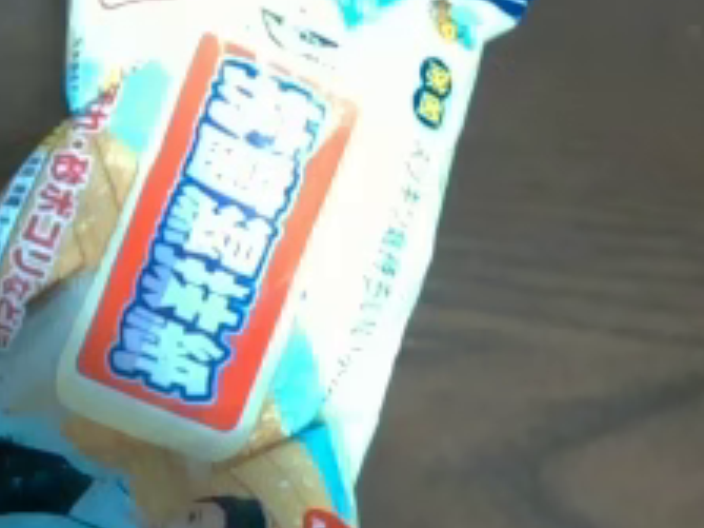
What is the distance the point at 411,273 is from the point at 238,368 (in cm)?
5.1

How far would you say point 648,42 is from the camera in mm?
365

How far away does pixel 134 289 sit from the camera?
0.220 metres

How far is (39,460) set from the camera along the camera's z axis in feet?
0.682

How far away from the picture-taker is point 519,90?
336mm

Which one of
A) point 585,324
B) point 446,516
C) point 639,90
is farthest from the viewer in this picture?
point 639,90

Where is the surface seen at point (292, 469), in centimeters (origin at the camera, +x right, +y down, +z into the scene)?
(-1.3, 4.4, 21.9)

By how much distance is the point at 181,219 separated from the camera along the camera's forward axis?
0.226 m

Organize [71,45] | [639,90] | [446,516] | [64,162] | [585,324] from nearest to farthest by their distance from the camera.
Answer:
1. [64,162]
2. [71,45]
3. [446,516]
4. [585,324]
5. [639,90]

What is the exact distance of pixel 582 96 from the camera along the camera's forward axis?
34.3 centimetres

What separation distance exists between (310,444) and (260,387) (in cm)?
1.7

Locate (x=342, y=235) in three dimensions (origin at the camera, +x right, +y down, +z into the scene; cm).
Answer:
(-0.3, -0.7, 24.1)

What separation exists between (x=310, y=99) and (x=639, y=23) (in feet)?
0.571

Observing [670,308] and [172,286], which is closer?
[172,286]

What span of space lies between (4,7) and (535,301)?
173 millimetres

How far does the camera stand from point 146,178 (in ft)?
0.734

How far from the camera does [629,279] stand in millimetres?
315

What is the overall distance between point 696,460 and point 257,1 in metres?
0.176

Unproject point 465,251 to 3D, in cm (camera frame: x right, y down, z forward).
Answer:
(3.3, -0.4, 30.1)

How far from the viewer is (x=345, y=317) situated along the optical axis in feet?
0.787

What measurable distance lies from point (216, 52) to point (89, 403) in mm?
84

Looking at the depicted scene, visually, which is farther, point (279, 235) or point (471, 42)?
point (471, 42)

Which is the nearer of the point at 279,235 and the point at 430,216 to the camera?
the point at 279,235
